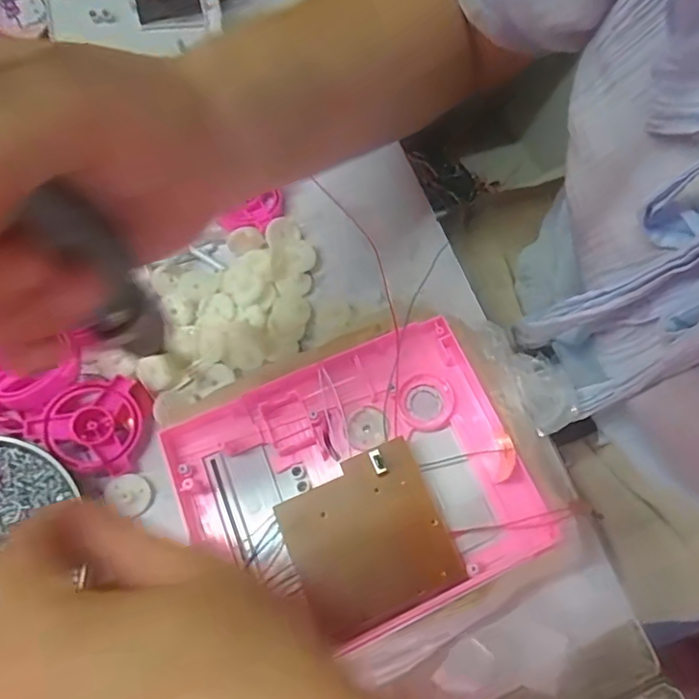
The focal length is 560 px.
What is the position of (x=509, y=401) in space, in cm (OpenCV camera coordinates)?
(8.8, 2.8, 29.8)

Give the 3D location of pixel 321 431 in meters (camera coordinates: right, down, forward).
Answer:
(-0.013, 0.044, 0.303)

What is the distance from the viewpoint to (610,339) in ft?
0.92

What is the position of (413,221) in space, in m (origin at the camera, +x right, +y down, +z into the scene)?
(0.047, -0.090, 0.392)

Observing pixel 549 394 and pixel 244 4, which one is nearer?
pixel 549 394

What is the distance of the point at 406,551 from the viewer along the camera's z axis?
269mm

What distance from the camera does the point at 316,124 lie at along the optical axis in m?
0.25

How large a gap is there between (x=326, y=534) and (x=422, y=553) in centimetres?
4.7

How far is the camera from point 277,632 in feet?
0.52

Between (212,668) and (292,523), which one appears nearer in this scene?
(212,668)

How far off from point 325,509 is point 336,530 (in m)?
0.01

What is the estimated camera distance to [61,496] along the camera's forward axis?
321 millimetres

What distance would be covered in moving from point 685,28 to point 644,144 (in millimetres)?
46

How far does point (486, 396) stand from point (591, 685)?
0.15 metres

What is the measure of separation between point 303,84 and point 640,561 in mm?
361

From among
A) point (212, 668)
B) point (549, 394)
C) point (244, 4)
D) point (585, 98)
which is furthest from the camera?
point (244, 4)

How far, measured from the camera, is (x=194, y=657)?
0.15 meters

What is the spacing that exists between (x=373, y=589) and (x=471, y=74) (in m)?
0.28

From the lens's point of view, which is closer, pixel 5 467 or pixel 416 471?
pixel 416 471

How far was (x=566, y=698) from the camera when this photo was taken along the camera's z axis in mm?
274

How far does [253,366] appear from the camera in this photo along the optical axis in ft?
1.15

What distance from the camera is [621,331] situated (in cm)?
27.1

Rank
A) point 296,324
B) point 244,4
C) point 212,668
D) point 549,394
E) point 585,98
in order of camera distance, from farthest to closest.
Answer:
point 244,4 → point 296,324 → point 549,394 → point 585,98 → point 212,668
